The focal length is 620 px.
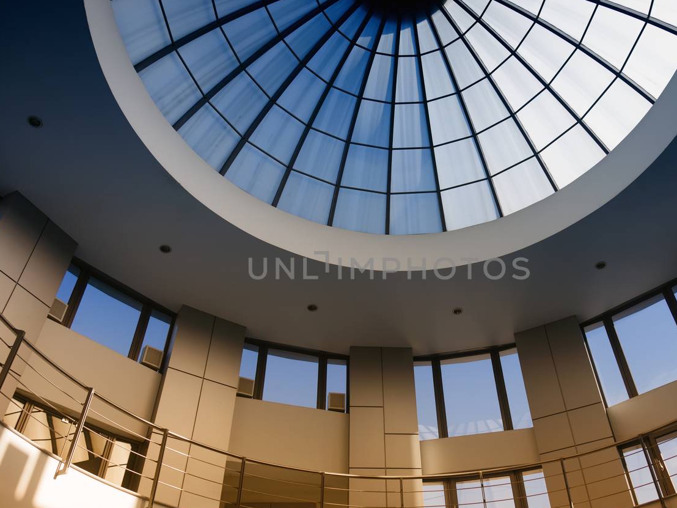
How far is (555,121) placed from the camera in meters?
14.1

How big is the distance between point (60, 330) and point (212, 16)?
724cm

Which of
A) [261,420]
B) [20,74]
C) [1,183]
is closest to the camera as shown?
[20,74]

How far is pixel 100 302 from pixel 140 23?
6460mm

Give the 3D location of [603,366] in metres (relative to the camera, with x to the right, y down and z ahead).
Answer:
(6.68, 2.84, 15.22)

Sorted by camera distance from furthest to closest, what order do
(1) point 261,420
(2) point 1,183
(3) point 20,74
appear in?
(1) point 261,420, (2) point 1,183, (3) point 20,74

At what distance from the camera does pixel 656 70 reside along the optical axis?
12292 mm

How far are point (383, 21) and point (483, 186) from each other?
4.54 meters

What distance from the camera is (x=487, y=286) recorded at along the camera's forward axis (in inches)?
591

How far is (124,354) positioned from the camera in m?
14.7

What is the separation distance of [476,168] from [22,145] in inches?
383

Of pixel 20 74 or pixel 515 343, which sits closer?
pixel 20 74

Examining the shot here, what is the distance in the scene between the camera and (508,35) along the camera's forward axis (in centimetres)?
1382

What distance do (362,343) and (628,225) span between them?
24.6 feet

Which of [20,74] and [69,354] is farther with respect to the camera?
[69,354]

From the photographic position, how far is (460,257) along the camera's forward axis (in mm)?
14593

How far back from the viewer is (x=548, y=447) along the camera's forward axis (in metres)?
14.4

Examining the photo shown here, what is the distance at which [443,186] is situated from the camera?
15531 mm

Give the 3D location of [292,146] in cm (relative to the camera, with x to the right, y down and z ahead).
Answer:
(-108, -258, 1518)

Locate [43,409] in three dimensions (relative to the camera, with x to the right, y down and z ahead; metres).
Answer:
(-5.14, 2.72, 11.28)

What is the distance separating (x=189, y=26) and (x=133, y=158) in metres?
2.97

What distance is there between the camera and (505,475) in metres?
14.5
